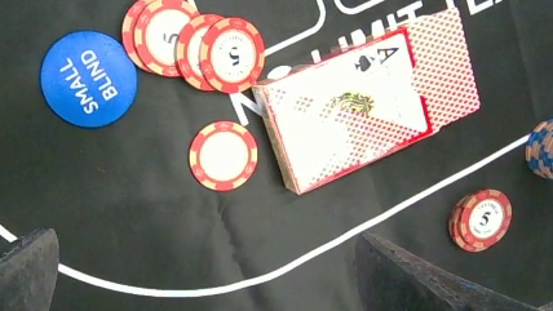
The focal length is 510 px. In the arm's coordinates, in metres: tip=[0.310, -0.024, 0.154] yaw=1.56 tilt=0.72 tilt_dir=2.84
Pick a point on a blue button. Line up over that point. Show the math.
Blue button: at (87, 71)
Where the gripper would land: (146, 168)
Offset right in the image ≈ -0.031 m
Offset up in the image ≈ 0.053 m
Image right, in the arm's axes = (cos(yaw), sin(yaw)) = (cos(1.56), sin(1.56)) = (0.011, 1.000)
Image up, in the arm's axes = (-sin(yaw), cos(yaw)) = (-1.000, 0.011)
Move = offset right × image right + offset up × image up = -0.031 × (0.011, 1.000) + 0.053 × (-1.000, 0.011) = (-0.053, -0.030) m
Goal = tip + move = (0.310, -0.024) + (-0.053, -0.030) = (0.257, -0.054) m
Distance to move = √((-0.053)² + (-0.030)²) = 0.061 m
Lined up before moving (within 0.02 m)? 0.061 ≥ 0.02, so no
